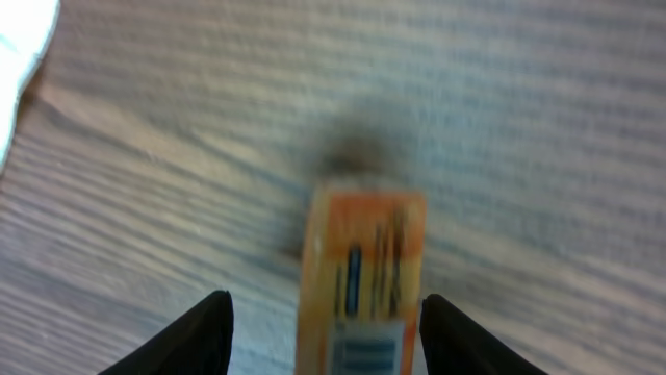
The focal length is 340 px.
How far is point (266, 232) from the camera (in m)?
0.125
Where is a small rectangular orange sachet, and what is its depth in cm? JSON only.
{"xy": [366, 224], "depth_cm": 7.0}
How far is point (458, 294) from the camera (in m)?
0.119
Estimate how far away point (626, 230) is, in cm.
11.3
